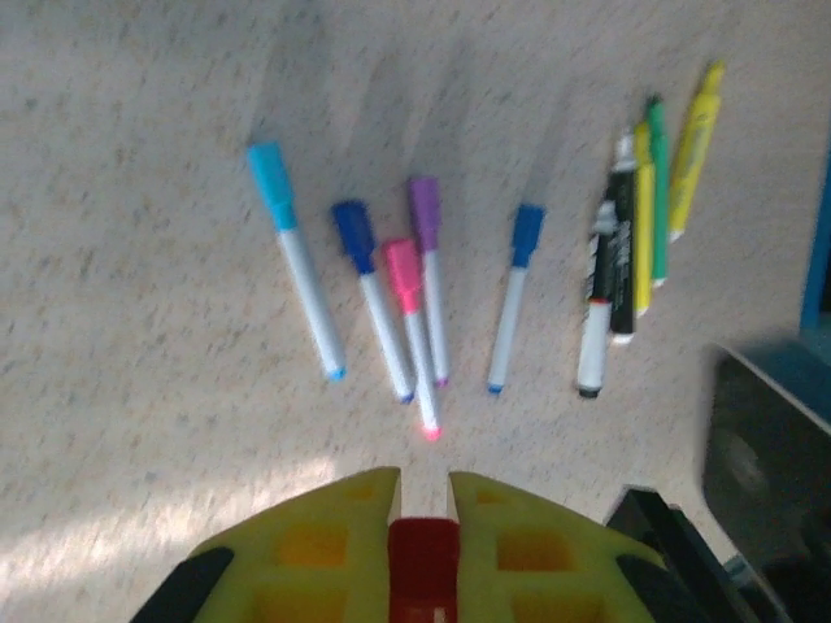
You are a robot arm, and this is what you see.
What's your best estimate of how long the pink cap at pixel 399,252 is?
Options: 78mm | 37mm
37mm
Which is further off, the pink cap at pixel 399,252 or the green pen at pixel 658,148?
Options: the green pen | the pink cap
the green pen
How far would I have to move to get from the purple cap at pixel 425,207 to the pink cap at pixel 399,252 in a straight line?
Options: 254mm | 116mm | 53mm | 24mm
24mm
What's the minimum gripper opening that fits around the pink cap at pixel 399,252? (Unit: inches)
0.6in.
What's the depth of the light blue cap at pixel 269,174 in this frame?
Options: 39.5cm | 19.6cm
19.6cm
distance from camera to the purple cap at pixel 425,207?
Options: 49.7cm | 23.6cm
23.6cm
